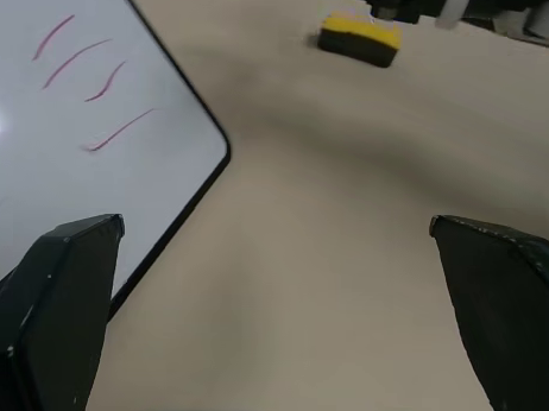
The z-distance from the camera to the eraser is 43 cm.
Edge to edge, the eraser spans 4 cm.
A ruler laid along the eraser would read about 7 cm.
